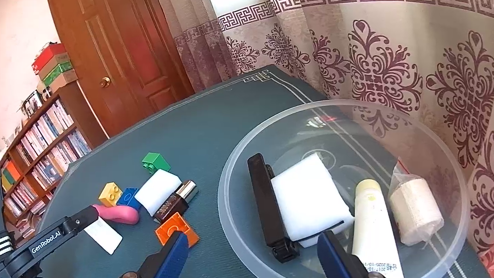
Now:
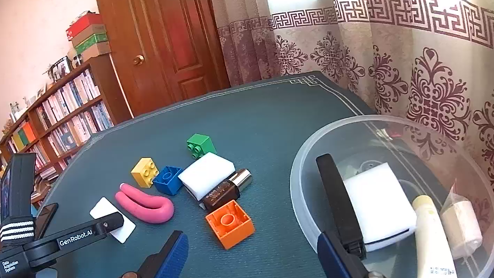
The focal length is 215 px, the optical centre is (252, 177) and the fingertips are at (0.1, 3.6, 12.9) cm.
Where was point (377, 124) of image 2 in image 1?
[321, 110]
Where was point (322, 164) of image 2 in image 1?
[252, 165]
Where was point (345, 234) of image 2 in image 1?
[269, 234]
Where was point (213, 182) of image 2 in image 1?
[162, 197]
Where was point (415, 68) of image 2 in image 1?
[350, 44]
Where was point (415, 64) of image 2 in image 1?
[349, 40]
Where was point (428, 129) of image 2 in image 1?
[377, 106]
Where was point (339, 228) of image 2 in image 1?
[263, 228]
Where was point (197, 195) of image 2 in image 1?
[150, 211]
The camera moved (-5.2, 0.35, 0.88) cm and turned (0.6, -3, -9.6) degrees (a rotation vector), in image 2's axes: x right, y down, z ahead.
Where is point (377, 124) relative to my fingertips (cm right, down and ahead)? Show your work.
In image 1: (321, 110)
Lens distortion: too large to triangulate
Estimated depth ≈ 22.8 cm
Right of the camera ≈ 15.6 cm
Down from the camera ≈ -6.6 cm
Offset = (right, down, depth) - fingertips = (15.6, -6.6, 22.8) - (0.1, 3.6, 12.9) = (15.5, -10.2, 9.9) cm
Between the fingers? no
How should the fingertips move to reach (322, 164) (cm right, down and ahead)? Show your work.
In image 1: (252, 165)
Lens distortion: small
With the camera's turn undone = (252, 165) rotated by (-0.6, 3, 9.6) degrees = (265, 168)
Shift in x = 265 - 322 = -57 px
Pixels from centre = 265 - 252 = 13 px
Depth = (focal length * move right - pixels from centre * move ahead) / shift = (215 * (-5.2) - 13 * 0.88) / (-57) = (-1118 - 11.44) / (-57) = -1129.44 / (-57) = 19.8 cm
Right of the camera ≈ 6.7 cm
Down from the camera ≈ -1.2 cm
Offset = (right, down, depth) - fingertips = (6.7, -1.2, 19.8) - (0.1, 3.6, 12.9) = (6.6, -4.8, 6.9) cm
Between the fingers? no
